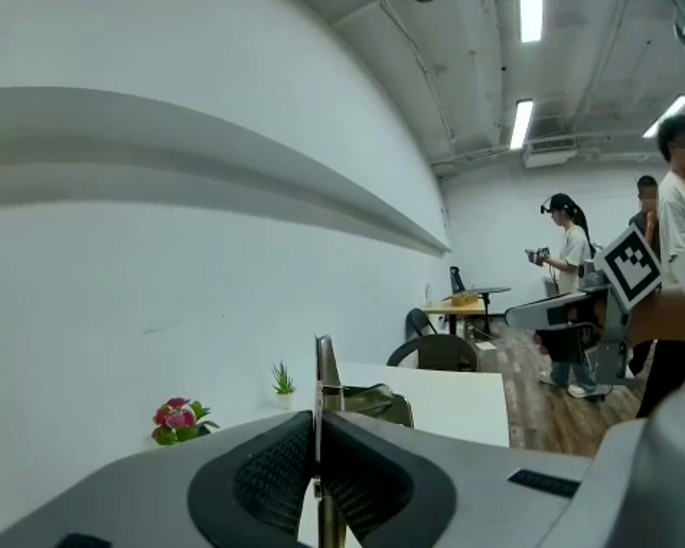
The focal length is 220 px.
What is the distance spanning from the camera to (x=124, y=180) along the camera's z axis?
0.337 metres

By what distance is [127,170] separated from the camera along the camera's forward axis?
342mm

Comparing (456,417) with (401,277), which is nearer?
(456,417)

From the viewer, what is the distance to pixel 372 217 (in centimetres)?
144.5

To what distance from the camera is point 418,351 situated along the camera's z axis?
1436 millimetres

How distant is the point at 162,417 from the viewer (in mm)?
256

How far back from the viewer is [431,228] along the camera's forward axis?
248.3cm

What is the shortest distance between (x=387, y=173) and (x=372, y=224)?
1.082 ft

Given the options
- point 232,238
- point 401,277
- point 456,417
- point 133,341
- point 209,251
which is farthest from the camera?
point 401,277

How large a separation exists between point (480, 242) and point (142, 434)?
5.260 metres

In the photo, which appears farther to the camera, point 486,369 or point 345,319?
point 486,369

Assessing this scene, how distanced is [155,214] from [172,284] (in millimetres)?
173

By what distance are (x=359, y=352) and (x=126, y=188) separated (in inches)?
44.05

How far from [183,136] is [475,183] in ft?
17.133

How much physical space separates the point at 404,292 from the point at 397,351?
0.559 meters

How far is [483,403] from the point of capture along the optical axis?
17.46 inches

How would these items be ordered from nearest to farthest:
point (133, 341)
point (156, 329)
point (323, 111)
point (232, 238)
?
point (133, 341) → point (156, 329) → point (232, 238) → point (323, 111)

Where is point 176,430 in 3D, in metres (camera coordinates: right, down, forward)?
(-0.296, 0.278, 0.261)

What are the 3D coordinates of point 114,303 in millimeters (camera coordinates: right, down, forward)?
(-453, 42, 297)

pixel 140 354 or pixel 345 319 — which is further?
pixel 345 319

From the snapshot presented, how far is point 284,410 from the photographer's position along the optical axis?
0.518m

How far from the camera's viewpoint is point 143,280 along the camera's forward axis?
0.356m

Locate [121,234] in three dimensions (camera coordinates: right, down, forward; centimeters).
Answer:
(-45.7, -10.4, 32.7)
